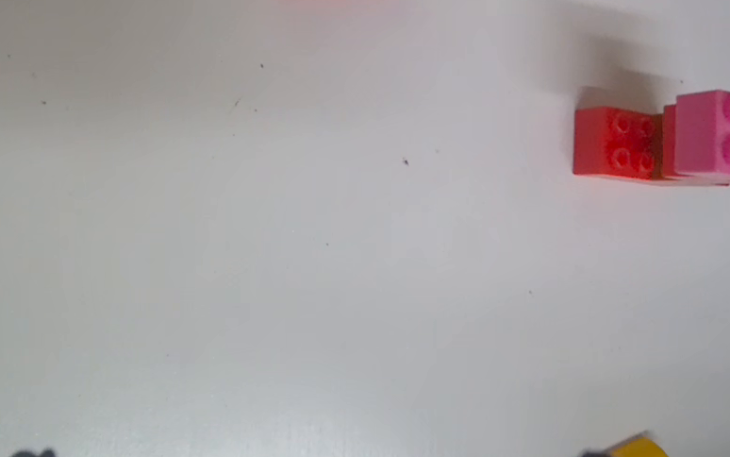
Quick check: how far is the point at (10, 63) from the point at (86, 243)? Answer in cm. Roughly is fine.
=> 7 centimeters
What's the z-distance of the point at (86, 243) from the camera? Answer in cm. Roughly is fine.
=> 23 centimeters
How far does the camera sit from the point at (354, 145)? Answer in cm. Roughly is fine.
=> 27 centimeters
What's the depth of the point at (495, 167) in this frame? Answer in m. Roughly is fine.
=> 0.31 meters
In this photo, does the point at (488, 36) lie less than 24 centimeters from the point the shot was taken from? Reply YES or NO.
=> NO
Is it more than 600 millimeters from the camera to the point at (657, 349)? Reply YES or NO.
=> NO
